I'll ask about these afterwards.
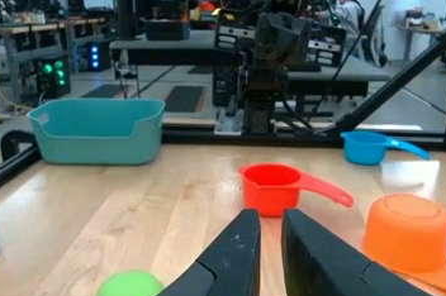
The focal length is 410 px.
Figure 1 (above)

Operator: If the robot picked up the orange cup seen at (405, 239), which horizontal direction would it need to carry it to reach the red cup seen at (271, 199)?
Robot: left
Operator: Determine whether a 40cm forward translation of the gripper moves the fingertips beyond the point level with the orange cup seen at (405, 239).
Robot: yes
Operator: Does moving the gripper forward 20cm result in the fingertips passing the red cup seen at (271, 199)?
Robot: no
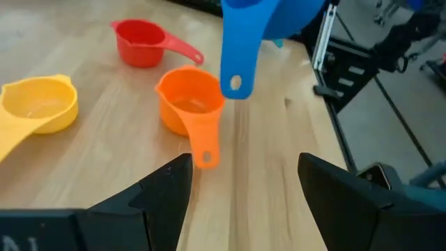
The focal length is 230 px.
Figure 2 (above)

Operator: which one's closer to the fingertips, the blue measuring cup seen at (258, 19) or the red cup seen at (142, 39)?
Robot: the blue measuring cup
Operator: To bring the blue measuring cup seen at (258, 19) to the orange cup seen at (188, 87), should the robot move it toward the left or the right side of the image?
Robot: left
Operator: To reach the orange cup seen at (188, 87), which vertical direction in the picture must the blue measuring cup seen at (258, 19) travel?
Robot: down
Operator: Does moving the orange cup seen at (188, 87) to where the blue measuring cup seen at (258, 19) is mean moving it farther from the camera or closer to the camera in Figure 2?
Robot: closer
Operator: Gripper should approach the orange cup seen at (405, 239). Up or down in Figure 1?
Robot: down
